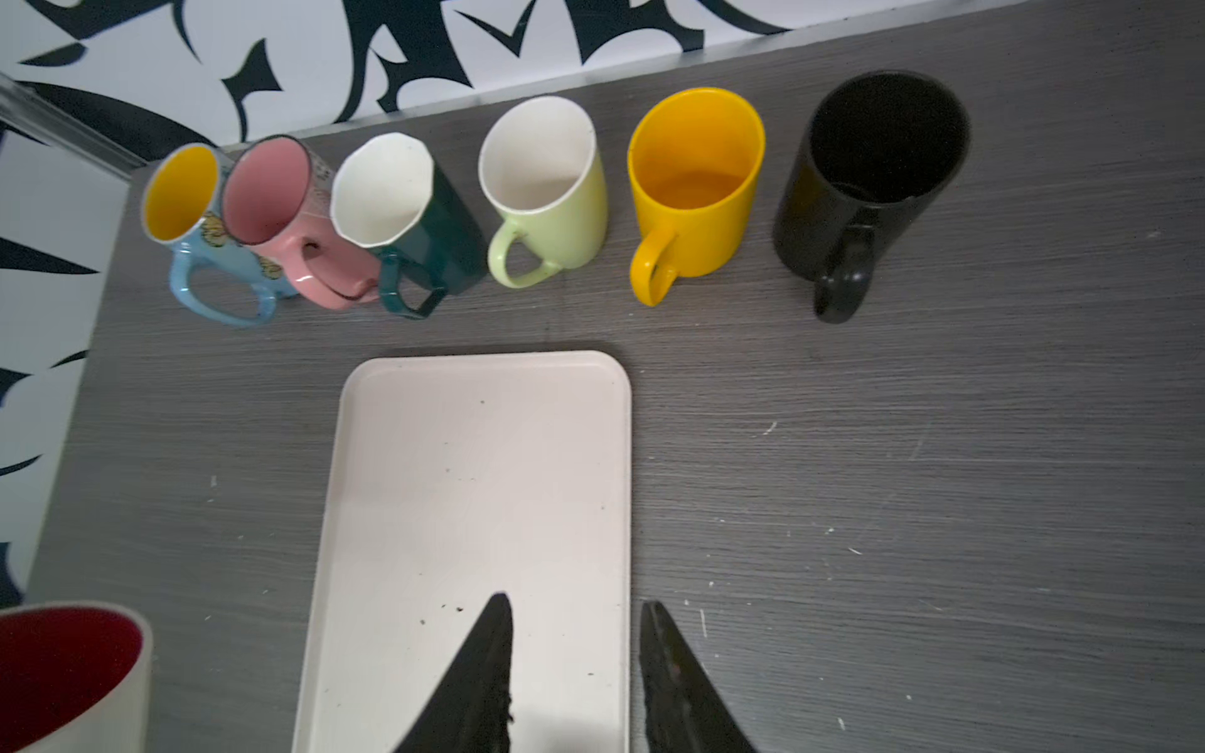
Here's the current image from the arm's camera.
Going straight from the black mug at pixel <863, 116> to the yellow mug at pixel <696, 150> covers 10 cm.
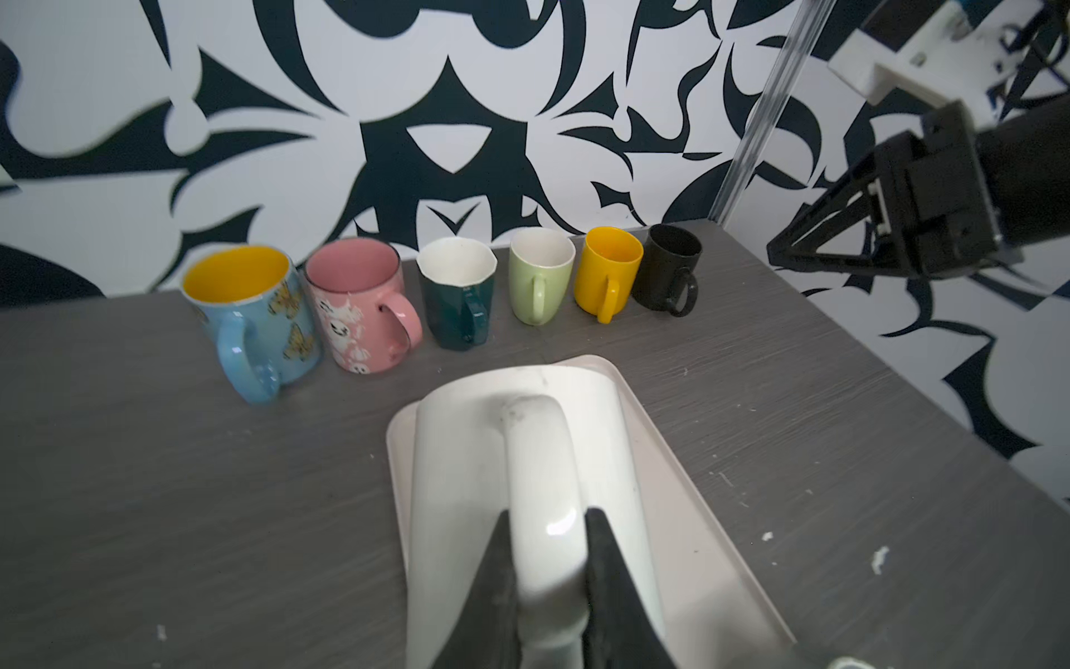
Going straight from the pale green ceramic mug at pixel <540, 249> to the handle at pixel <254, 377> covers 33 cm.
